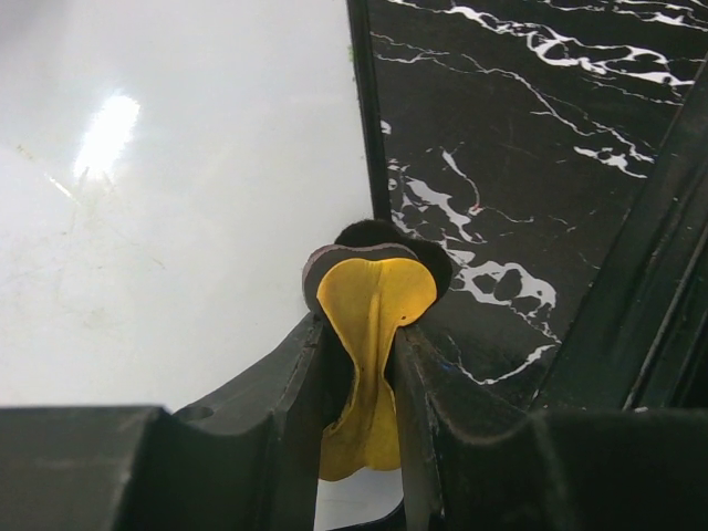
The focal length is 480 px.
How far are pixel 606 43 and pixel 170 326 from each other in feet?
0.943

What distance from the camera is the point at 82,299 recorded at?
0.475ft

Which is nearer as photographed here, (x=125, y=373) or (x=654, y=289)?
(x=125, y=373)

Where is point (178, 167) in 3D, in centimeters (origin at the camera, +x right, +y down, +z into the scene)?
(-5.1, -2.9, 14.0)

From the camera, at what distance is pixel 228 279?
0.483 ft

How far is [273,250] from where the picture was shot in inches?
5.78

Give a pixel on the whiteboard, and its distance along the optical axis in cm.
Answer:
[126,199], 14.1 cm

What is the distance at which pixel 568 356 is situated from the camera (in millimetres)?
202

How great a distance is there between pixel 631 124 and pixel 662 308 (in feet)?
0.337

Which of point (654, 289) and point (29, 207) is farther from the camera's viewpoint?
point (654, 289)

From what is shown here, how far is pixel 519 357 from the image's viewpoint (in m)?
0.204

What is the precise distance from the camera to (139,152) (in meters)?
0.139

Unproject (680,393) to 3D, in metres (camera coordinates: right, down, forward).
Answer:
(0.134, 0.052, 0.189)

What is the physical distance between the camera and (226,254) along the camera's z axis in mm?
146

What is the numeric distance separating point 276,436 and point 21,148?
0.122 m

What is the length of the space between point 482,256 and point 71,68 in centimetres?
17.5

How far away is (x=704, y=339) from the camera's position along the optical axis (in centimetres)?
19.8

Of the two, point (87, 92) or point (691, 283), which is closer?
point (87, 92)
